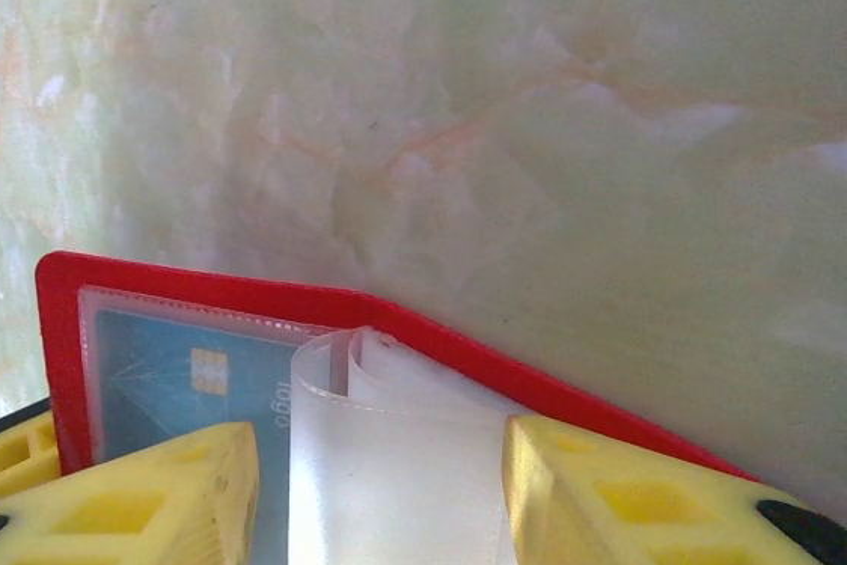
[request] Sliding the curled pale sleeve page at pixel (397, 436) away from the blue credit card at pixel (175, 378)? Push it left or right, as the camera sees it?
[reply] Right
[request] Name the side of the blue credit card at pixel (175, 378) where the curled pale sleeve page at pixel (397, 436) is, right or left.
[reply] Right
